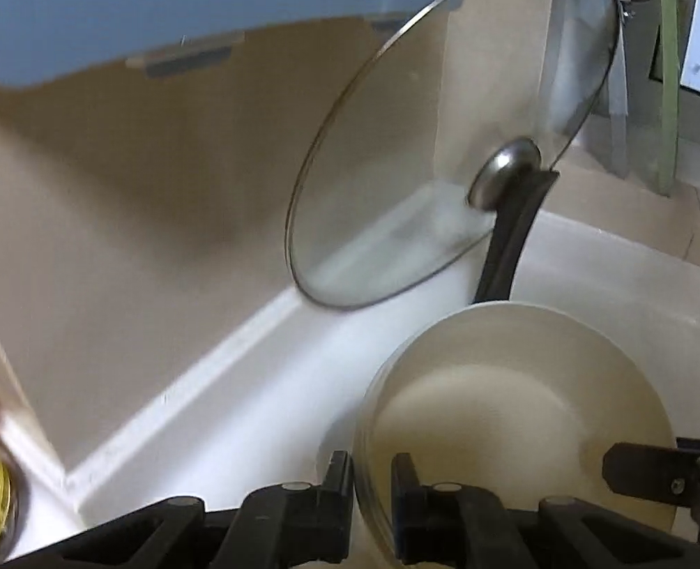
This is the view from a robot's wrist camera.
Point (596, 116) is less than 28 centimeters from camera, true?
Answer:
no
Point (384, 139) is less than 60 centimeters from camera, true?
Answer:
yes
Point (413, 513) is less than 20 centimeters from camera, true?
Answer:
yes
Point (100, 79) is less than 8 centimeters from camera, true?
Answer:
no
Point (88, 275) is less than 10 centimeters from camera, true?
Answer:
no
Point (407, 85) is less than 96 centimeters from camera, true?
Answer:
yes
